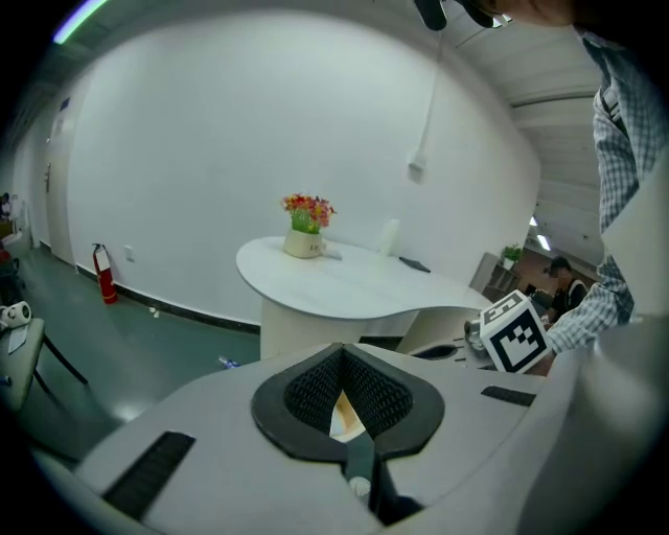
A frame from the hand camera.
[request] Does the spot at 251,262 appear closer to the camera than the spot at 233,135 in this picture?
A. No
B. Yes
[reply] B
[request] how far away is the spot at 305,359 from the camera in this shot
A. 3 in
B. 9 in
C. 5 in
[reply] A
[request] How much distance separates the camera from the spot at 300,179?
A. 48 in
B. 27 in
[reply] B
